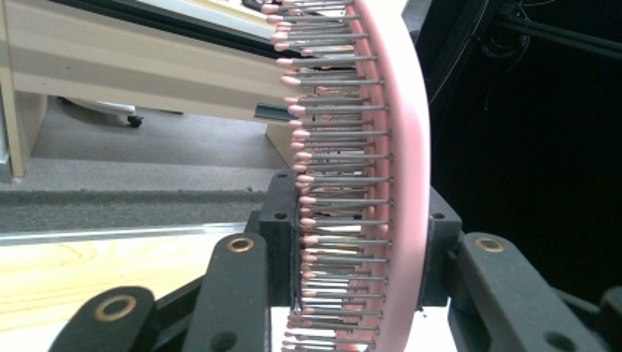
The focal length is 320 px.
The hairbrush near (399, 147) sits 0.07 m from the camera.
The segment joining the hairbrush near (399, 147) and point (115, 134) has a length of 1.75 m.
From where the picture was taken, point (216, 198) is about 1.39 m away.
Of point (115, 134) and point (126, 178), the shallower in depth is point (126, 178).
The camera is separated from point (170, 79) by 1.16 m.
